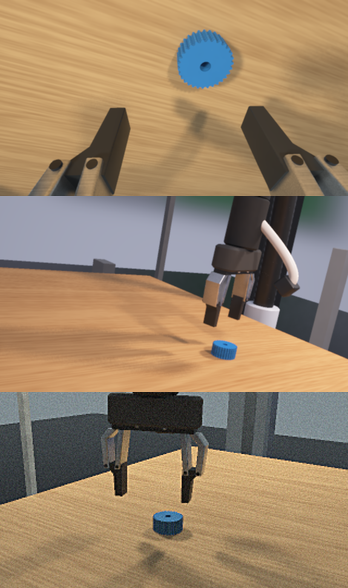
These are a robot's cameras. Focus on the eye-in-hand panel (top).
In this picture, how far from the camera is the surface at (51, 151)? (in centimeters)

22.0cm

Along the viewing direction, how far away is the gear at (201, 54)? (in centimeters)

11.1cm

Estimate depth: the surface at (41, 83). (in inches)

5.8in

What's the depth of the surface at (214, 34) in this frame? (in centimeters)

11.8cm

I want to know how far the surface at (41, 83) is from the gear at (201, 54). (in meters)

0.145m

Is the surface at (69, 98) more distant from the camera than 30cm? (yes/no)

no

